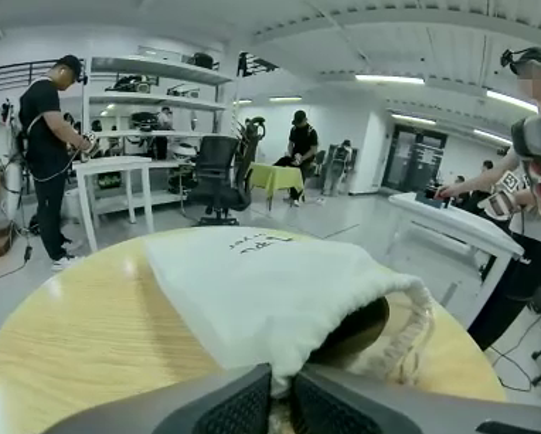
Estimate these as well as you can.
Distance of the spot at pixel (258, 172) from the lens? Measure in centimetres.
About 331.9 cm.
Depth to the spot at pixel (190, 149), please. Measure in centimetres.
About 283.0 cm.
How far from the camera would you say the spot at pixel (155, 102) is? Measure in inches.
About 100.4 in.
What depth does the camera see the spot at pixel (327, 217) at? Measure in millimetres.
About 3515 mm.
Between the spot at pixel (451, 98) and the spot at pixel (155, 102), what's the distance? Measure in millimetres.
About 5704 mm.
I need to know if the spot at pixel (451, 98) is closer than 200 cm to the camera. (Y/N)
N.
